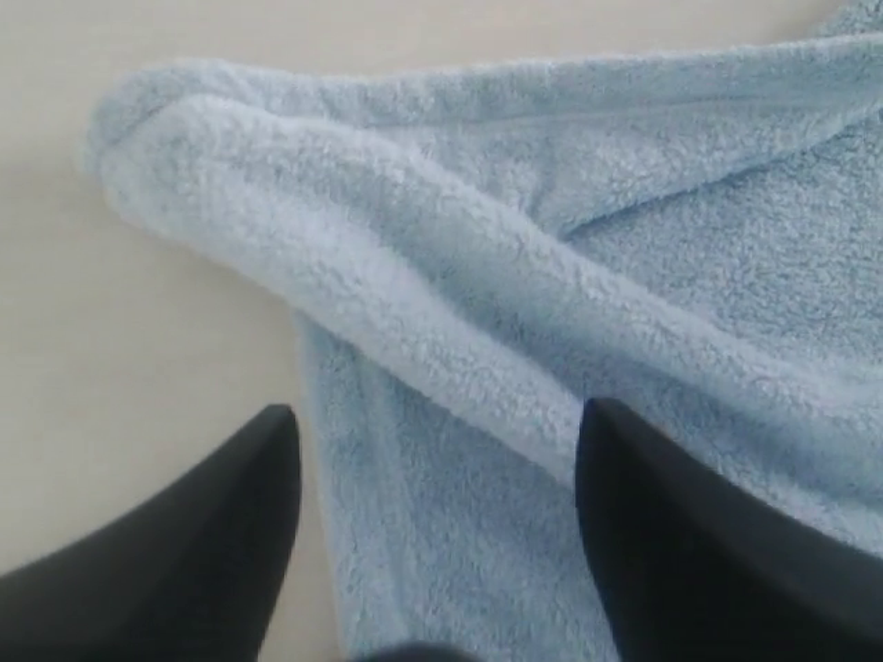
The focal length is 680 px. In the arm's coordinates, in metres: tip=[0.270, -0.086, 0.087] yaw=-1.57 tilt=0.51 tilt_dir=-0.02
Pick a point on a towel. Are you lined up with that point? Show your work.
Towel: at (498, 244)
Going straight down, the gripper lands at: (440, 448)
Error right in the picture ≈ 0.017 m
Error up in the picture ≈ 0.061 m
Picture right, in the arm's axes = (cos(yaw), sin(yaw)) = (cos(-1.57), sin(-1.57)) = (0.001, -1.000)
Picture up, in the arm's axes = (-sin(yaw), cos(yaw)) = (1.000, 0.001)
Move = error right × picture right + error up × picture up = 0.017 × (0.001, -1.000) + 0.061 × (1.000, 0.001) = (0.061, -0.017) m
New position = tip + move = (0.270, -0.086) + (0.061, -0.017) = (0.331, -0.103) m
Distance to move = √(0.061² + (-0.017)²) = 0.063 m
Lined up (within 0.02 m)? 0.063 ≥ 0.02, so no
